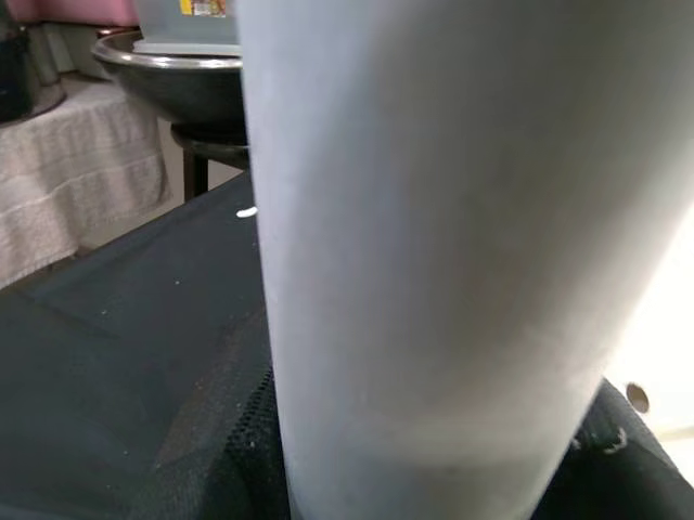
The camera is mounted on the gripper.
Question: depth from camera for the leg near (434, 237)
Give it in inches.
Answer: 1.7 inches

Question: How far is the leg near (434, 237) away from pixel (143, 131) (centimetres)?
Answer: 84.0 centimetres

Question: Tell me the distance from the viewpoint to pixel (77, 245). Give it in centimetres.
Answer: 72.2 centimetres

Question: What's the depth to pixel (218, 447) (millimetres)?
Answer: 56 millimetres

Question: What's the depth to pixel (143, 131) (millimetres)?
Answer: 767 millimetres

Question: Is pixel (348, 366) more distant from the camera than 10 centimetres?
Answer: no

